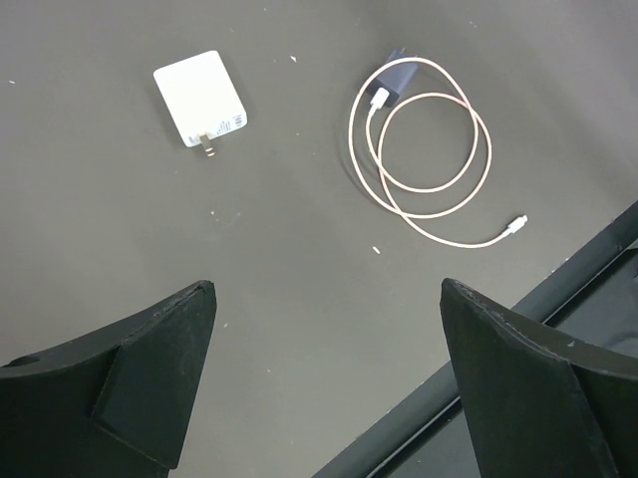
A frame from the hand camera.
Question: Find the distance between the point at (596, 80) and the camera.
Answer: 15.6 inches

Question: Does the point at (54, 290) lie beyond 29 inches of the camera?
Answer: no

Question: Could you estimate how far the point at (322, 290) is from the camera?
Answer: 13.1 inches

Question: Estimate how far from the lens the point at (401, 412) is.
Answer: 13.3 inches

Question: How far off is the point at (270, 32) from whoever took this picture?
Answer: 13.6 inches

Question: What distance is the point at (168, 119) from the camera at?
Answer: 12.8 inches

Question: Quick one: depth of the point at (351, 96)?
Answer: 13.9 inches

